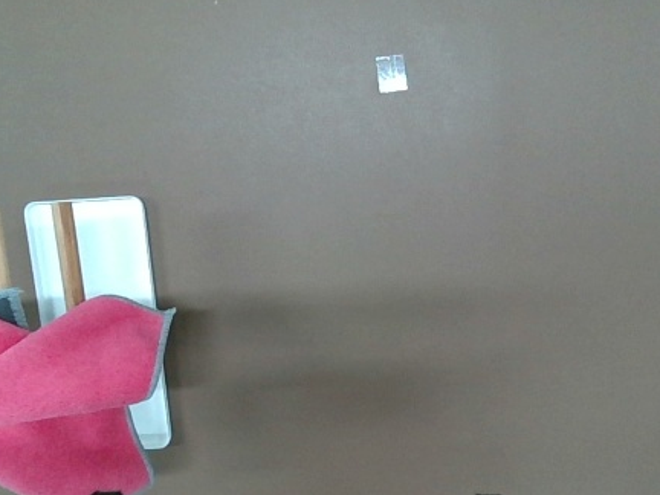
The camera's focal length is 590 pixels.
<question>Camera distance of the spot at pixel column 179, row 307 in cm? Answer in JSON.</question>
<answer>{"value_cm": 55}</answer>
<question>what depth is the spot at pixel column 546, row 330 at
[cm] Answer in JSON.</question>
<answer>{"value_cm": 55}</answer>
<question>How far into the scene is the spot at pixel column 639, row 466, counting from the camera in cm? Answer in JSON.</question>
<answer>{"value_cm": 57}</answer>
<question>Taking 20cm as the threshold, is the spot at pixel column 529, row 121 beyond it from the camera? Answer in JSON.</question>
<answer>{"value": true}</answer>
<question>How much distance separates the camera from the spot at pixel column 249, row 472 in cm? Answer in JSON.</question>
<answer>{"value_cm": 57}</answer>
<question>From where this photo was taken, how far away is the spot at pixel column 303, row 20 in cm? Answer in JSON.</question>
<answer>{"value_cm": 52}</answer>
